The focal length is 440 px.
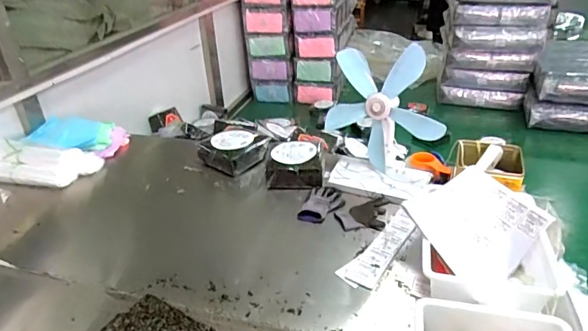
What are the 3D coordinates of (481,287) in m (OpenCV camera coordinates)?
(0.439, 0.286, 1.028)

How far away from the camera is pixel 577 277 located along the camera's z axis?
6.079ft

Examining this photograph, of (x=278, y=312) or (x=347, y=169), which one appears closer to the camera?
(x=278, y=312)

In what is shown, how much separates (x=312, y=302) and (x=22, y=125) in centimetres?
145.3

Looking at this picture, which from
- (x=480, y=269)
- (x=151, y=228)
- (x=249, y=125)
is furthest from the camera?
(x=249, y=125)

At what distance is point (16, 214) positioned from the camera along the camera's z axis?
1.413 m

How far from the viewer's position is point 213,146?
1.528 metres

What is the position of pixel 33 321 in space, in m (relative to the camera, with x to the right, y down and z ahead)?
(-0.584, 0.351, 0.985)

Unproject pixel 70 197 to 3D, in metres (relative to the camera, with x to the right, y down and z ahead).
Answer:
(-0.780, 0.113, 1.531)

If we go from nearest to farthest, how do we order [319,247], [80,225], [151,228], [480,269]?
1. [480,269]
2. [319,247]
3. [151,228]
4. [80,225]

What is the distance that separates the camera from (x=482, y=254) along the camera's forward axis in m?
1.073

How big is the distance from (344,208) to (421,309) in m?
0.485

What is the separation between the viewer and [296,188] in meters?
1.397

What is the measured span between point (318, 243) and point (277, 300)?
0.219 m

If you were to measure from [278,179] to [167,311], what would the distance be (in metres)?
0.695

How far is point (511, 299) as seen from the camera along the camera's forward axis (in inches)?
39.36

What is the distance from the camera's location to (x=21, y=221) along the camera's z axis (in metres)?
1.418

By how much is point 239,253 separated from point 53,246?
30.47 inches

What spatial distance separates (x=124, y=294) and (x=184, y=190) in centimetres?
44.7

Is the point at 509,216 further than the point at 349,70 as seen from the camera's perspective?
No

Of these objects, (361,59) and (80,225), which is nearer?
(361,59)

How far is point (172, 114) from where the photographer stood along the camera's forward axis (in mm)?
2674

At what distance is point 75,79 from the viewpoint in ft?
6.727
